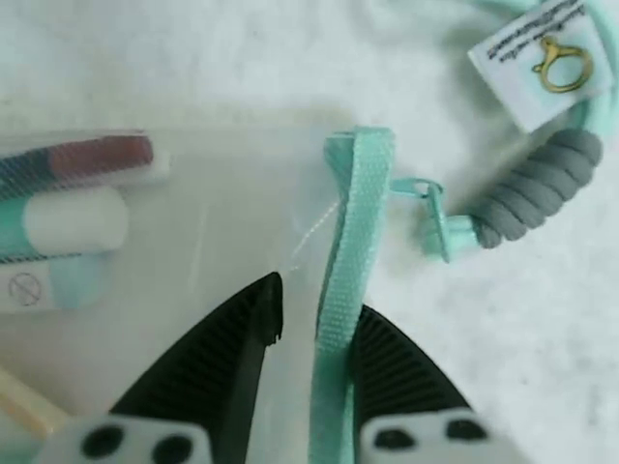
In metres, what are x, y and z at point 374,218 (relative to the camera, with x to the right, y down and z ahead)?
(0.015, -0.004, 0.119)

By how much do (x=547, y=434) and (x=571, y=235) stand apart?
68mm

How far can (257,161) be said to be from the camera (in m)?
0.14

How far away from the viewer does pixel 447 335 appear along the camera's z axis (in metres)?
0.15

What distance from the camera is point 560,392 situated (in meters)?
0.15

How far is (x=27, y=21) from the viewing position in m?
0.14

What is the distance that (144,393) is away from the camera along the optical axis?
87mm

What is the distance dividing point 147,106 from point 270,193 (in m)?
0.05

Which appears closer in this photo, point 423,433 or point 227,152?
point 423,433

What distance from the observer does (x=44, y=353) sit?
151mm

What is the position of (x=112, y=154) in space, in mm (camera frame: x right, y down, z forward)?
(-64, -24, 134)

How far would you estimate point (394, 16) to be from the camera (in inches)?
5.23

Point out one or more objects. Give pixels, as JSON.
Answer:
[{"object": "teal edge band", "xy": [353, 194]}]

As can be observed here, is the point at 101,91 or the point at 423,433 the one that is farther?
the point at 101,91

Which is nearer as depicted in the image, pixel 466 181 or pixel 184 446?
pixel 184 446

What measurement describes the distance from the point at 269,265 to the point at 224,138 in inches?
1.74

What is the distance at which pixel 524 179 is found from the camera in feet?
0.43

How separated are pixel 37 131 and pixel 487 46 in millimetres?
143
